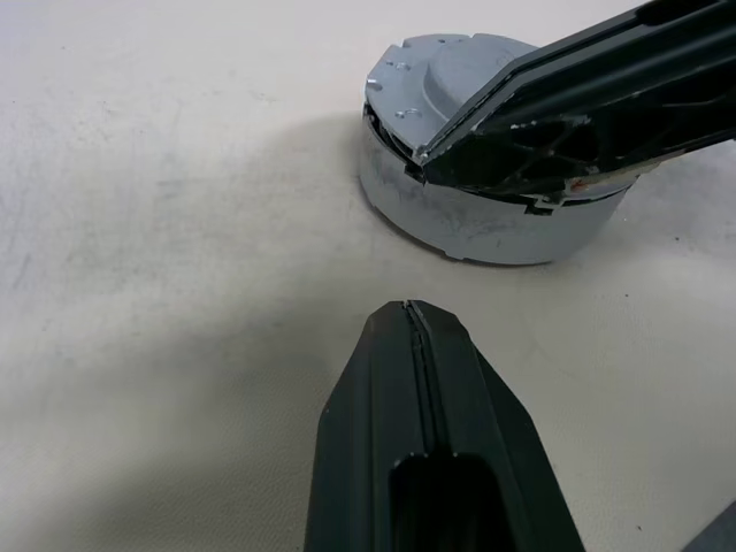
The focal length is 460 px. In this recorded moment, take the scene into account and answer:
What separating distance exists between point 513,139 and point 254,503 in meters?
0.10

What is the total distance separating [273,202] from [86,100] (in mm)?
101

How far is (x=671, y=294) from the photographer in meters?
0.15

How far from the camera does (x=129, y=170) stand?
0.528 feet

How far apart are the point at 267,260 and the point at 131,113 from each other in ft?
0.33

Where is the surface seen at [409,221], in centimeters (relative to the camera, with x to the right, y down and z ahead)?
(1.4, -1.8, 14.4)

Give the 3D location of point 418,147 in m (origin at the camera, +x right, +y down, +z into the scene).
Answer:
(0.014, -0.035, 0.122)

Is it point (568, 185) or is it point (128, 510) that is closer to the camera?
point (128, 510)

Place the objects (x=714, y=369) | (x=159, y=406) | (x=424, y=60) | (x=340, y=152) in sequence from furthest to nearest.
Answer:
1. (x=340, y=152)
2. (x=424, y=60)
3. (x=714, y=369)
4. (x=159, y=406)

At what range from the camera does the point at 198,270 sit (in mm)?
134

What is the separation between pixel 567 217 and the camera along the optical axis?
5.20 inches

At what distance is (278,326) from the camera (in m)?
0.12

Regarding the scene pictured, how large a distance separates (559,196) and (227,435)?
104 millimetres

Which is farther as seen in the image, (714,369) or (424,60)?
(424,60)

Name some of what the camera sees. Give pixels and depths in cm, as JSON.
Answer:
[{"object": "lid", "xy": [460, 70], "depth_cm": 13.7}, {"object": "motor housing", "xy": [493, 224], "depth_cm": 13.2}]

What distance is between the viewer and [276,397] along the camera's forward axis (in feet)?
0.36

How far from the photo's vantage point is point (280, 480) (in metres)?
0.10

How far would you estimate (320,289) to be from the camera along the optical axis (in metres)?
0.13
